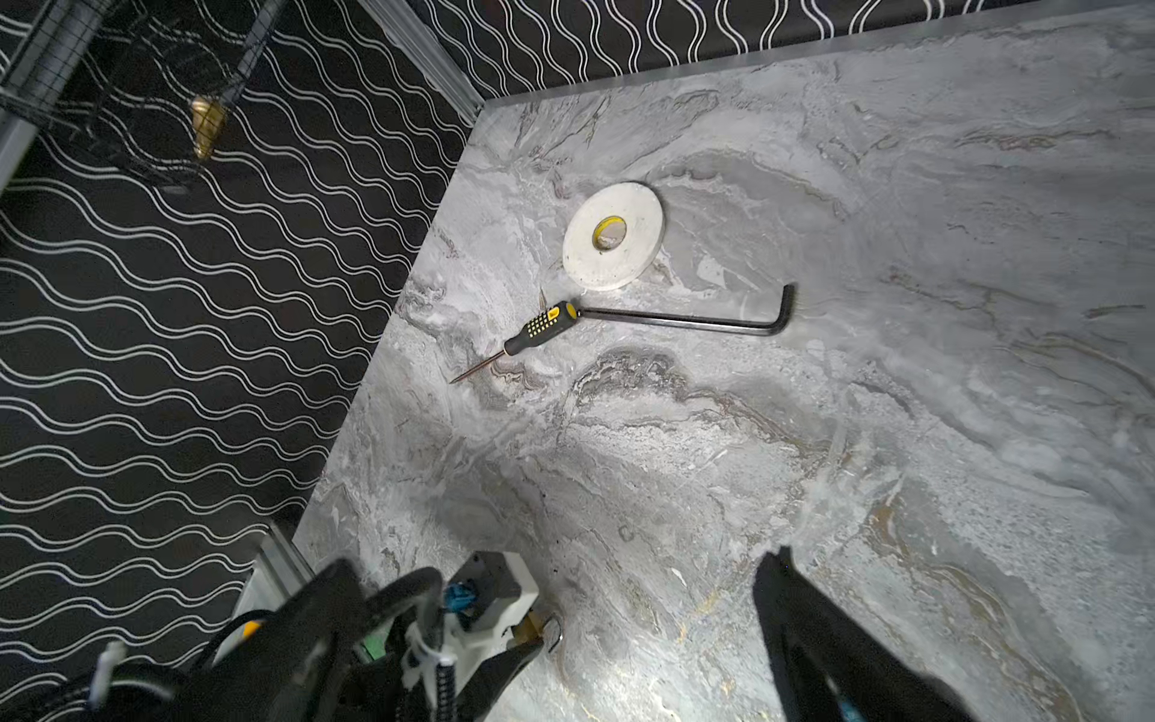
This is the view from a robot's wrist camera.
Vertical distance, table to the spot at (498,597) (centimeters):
14.0
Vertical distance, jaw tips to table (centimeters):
26.0
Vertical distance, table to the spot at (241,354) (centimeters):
13.7
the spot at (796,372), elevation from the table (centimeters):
0.0
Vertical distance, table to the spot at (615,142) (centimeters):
0.0
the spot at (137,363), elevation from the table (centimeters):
22.7
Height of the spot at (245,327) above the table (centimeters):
14.6
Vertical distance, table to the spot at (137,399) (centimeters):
21.3
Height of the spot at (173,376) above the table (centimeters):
19.1
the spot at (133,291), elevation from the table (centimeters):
25.8
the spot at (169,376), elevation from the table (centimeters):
19.5
